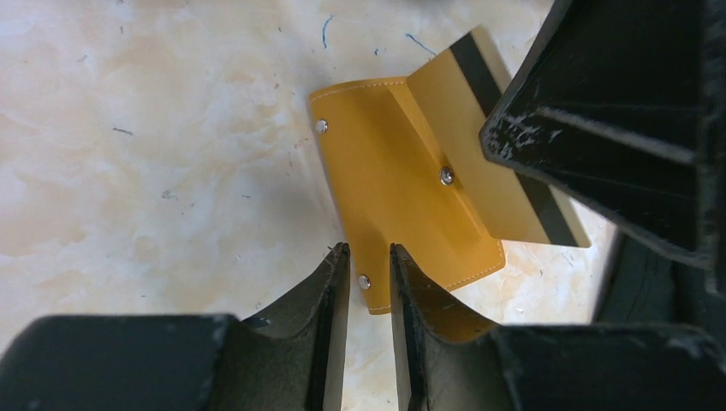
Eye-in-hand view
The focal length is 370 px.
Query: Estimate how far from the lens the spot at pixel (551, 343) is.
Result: 3.2 cm
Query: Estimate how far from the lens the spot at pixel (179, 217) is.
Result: 15.3 cm
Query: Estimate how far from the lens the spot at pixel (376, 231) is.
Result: 16.6 cm
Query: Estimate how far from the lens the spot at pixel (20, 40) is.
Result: 14.1 cm
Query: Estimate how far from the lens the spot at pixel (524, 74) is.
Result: 10.1 cm
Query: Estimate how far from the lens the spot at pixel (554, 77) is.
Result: 9.5 cm
